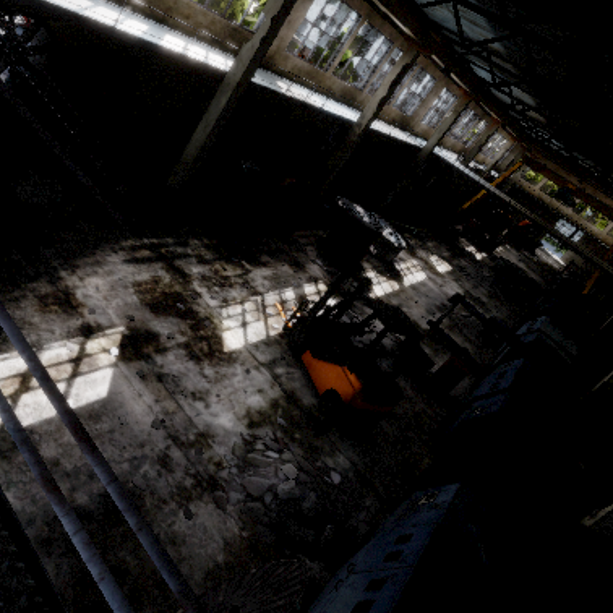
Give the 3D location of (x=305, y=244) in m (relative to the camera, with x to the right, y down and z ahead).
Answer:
(-0.11, -2.27, 18.71)

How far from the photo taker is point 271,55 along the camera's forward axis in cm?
1805

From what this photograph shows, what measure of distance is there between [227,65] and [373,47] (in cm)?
6435

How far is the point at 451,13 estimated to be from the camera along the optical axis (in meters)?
21.1

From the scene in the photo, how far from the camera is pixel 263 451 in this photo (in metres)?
9.09

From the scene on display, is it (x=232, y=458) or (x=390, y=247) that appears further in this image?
(x=390, y=247)

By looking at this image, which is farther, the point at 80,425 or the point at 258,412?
the point at 258,412

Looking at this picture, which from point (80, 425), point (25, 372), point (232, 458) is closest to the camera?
point (80, 425)

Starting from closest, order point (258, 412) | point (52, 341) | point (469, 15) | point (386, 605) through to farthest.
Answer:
point (386, 605), point (52, 341), point (258, 412), point (469, 15)

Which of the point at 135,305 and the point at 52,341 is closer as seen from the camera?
the point at 52,341

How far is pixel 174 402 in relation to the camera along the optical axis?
29.1 feet

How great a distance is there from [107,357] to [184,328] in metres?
2.14

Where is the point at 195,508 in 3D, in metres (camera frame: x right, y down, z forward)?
(-1.62, 2.82, 7.64)

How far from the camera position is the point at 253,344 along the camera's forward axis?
38.4ft

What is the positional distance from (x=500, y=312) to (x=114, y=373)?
74.1 ft

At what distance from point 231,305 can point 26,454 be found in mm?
10701

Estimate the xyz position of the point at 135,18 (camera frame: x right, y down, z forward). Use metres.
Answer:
(-4.31, -7.24, 11.82)

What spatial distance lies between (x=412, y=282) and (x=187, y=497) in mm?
16510

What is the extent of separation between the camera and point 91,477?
6.92 meters

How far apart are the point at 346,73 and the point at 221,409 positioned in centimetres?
5197

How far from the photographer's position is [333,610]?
6.42m

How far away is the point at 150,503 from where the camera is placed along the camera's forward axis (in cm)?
722

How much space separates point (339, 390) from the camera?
1102 cm
